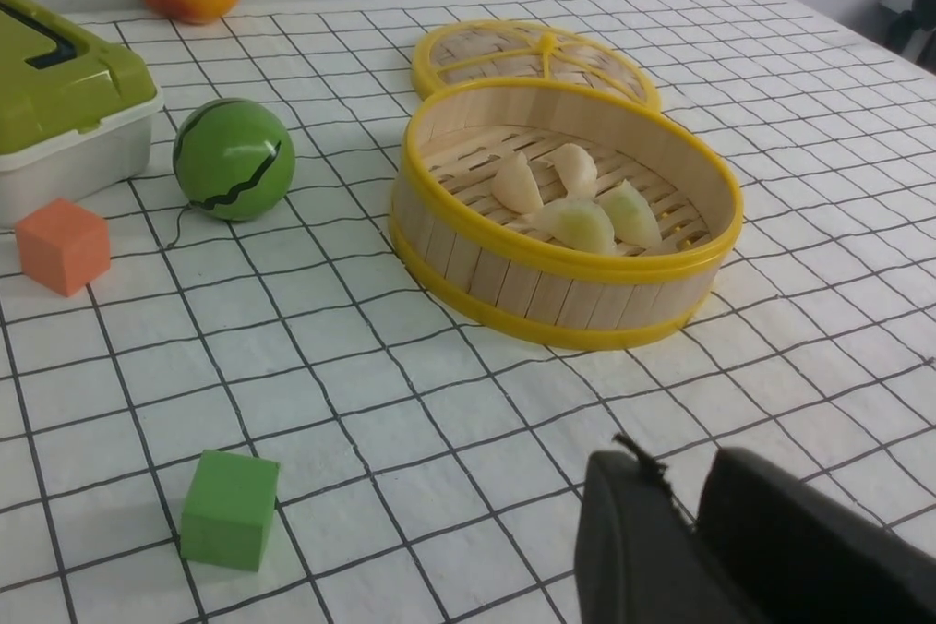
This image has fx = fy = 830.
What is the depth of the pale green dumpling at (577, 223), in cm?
51.2
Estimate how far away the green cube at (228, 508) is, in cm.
35.3
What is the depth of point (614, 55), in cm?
78.9
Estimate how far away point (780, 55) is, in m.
0.989
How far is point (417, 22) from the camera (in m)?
0.876
